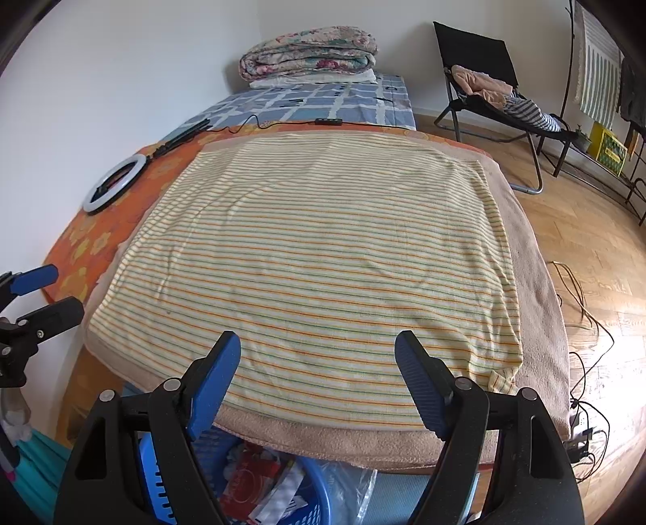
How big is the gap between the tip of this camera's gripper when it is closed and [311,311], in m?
0.105

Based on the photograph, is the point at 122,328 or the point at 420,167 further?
the point at 420,167

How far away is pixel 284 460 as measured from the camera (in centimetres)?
34.3

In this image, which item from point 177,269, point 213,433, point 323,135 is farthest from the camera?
point 323,135

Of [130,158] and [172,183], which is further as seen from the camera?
[130,158]

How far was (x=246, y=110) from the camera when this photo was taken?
787 millimetres

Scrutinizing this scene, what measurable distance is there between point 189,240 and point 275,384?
0.227 m

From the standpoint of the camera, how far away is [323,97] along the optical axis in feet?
2.613

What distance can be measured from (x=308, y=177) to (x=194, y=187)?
0.209 m

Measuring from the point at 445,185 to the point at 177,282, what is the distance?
40.0 cm

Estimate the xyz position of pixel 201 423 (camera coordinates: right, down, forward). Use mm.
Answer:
(-38, 51, 64)

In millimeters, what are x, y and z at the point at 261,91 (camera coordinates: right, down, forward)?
(-301, -944, 1053)

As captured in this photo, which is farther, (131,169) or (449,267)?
(131,169)

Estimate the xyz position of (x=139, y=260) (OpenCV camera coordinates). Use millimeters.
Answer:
(-261, -11, 295)

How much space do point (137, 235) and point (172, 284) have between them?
0.512 feet

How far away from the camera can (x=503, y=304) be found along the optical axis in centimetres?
21.1

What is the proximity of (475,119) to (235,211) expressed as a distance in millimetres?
1827

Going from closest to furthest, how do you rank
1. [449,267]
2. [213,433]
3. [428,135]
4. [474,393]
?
[474,393], [449,267], [213,433], [428,135]

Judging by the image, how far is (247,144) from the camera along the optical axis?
1.482 ft

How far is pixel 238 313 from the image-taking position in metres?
0.240

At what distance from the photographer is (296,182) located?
0.359 meters

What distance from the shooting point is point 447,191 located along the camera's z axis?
325 millimetres

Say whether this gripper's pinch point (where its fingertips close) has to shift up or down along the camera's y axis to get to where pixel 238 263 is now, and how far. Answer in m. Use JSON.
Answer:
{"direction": "up", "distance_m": 0.042}

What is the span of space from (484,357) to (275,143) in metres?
0.490

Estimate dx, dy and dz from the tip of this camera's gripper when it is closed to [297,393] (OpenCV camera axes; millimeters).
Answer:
(-18, 69, 61)

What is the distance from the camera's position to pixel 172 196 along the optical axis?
39.0cm

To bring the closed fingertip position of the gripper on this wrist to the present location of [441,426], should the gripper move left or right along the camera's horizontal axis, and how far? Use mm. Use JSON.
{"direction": "right", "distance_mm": 38}
